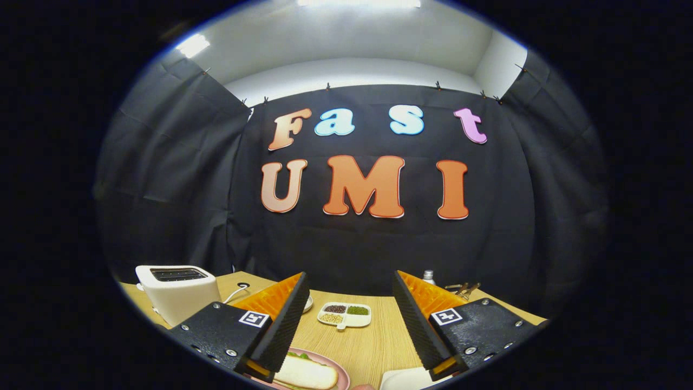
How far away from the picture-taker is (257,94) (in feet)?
4.196

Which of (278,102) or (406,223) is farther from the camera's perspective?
(278,102)

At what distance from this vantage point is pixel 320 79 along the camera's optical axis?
1178 mm

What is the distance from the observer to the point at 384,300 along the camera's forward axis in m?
0.556

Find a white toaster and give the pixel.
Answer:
(175, 292)

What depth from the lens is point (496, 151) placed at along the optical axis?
2.379 feet

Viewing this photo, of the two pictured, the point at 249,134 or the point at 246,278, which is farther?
the point at 249,134

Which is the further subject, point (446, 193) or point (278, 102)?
point (278, 102)

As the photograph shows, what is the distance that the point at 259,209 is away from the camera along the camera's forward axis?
94.4 cm

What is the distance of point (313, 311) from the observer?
44.8cm

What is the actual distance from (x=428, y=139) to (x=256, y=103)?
59.05 inches

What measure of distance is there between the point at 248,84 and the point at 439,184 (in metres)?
2.342

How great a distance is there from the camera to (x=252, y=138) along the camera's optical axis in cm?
108.2

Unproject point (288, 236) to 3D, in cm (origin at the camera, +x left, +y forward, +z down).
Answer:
(31.9, 85.8, 20.3)

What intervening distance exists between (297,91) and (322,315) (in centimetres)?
168.2

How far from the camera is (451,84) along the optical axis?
0.974 metres

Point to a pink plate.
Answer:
[344,376]

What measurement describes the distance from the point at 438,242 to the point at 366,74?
152.2 centimetres

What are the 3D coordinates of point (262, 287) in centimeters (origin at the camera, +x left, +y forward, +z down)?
(35.2, 56.7, 39.3)

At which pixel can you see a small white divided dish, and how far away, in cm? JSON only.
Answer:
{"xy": [345, 316], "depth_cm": 41.8}
